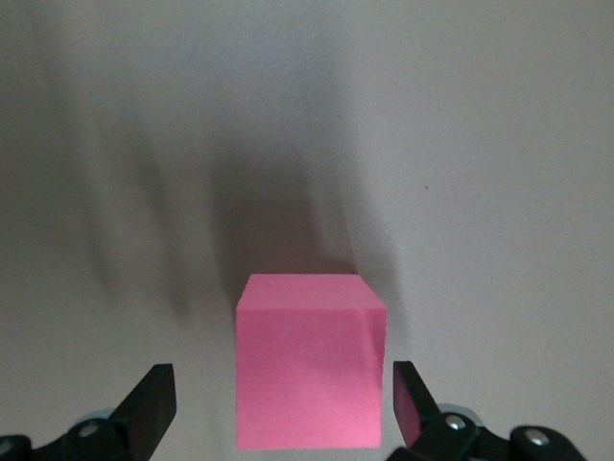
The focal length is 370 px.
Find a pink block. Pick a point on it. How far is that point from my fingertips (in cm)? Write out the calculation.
Where the fingertips would meet: at (284, 367), depth ~ 16.4 cm
Pink block: at (312, 330), depth ~ 13.9 cm
Forward = object depth - fingertip depth = 13.9 - 16.4 = -2.5 cm
Right of the fingertips ~ 1.2 cm
Down from the fingertips ~ -2.3 cm
Distance = sqrt(forward**2 + right**2 + down**2) = sqrt((-2.5)**2 + 1.2**2 + (-2.3)**2) = 3.6 cm
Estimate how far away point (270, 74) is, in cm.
18.9
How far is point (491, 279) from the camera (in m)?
0.205
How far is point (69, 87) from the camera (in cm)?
18.6
